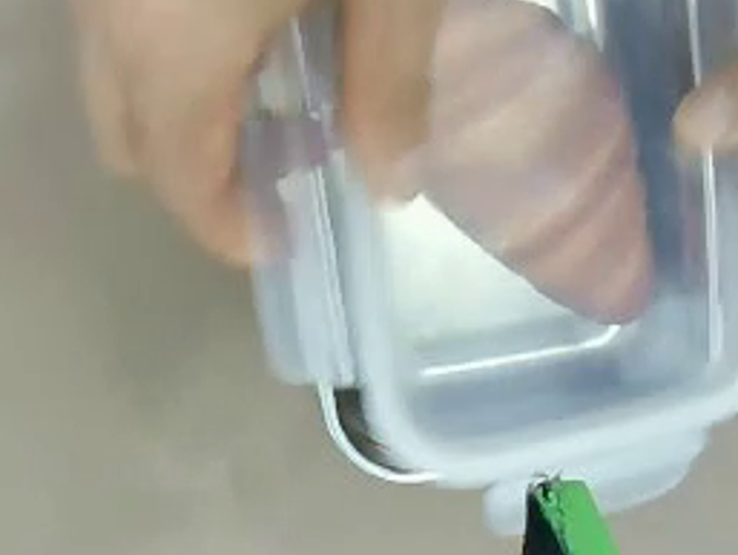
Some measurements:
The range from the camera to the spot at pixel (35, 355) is 358 mm.
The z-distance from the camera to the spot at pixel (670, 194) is 323 mm.
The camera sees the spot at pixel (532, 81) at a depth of 298 mm.
